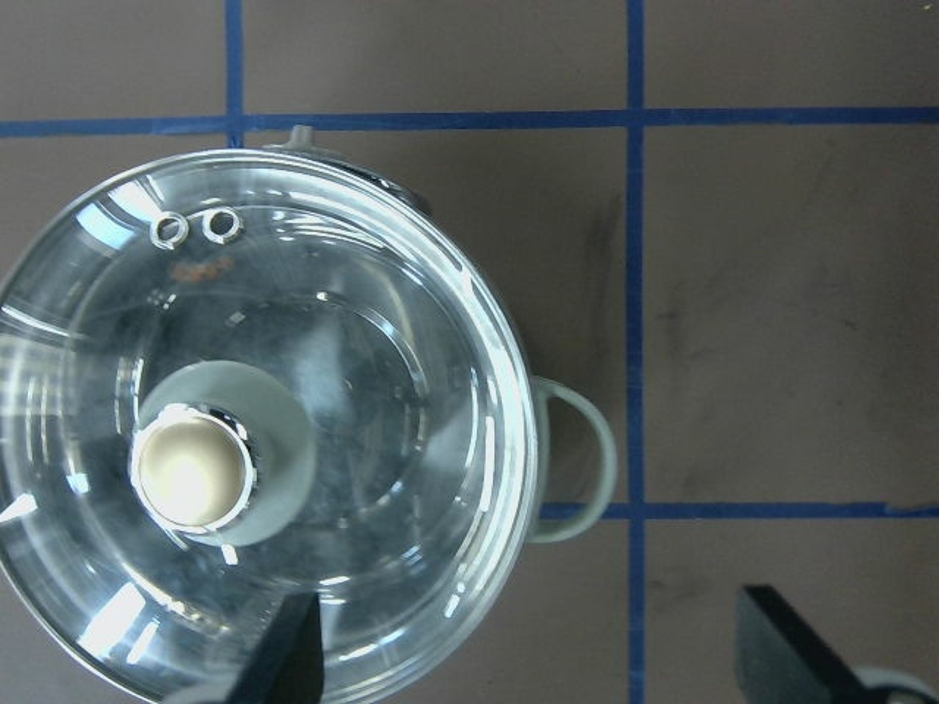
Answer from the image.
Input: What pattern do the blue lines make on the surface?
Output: A grid
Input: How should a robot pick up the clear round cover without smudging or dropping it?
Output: Grip its central knob and lift straight up
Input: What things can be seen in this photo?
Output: A pot with a glass lid, a tiled surface, gripper fingers
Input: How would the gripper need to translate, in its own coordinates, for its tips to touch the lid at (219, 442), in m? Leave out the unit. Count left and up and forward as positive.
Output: [0.101, 0.020, 0.080]
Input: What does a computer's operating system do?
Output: It manages the computer's hardware and lets other programs run on it.
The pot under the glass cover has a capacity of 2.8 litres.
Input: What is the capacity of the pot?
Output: 2.8 litres
